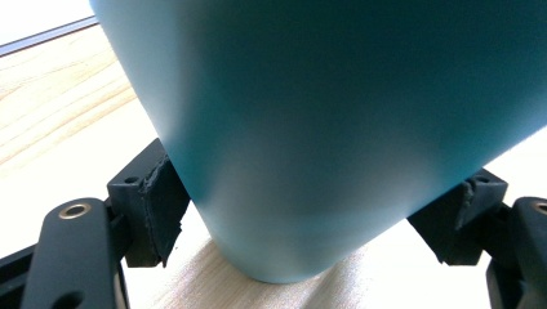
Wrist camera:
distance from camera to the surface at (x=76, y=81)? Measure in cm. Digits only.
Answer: 16.6
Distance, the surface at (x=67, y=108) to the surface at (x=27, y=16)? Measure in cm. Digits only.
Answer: 8.4
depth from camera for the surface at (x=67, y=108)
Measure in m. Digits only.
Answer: 0.153
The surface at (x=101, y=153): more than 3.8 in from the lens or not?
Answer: yes
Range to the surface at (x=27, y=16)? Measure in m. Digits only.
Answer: 0.181
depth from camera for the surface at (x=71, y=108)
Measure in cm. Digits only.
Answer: 15.4
